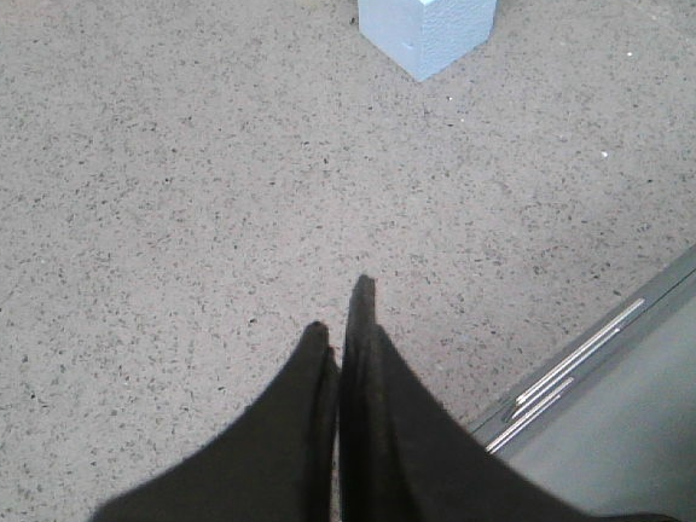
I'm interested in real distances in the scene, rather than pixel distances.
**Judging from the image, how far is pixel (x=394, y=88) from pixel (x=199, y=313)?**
17.8 cm

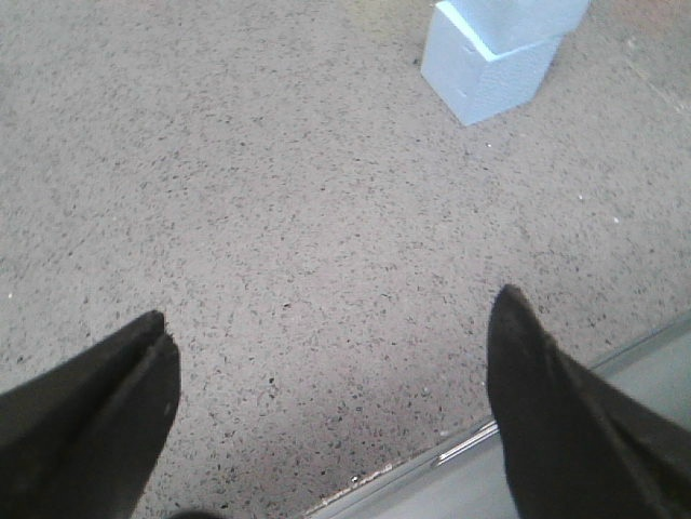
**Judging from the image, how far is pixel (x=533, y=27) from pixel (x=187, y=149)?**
22.7 cm

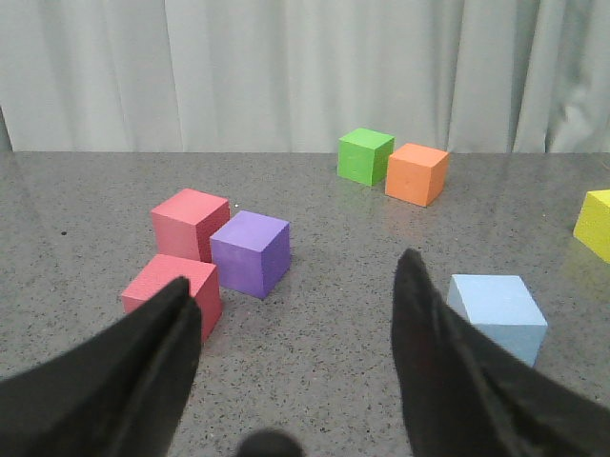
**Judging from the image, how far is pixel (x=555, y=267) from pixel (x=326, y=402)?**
30.9 cm

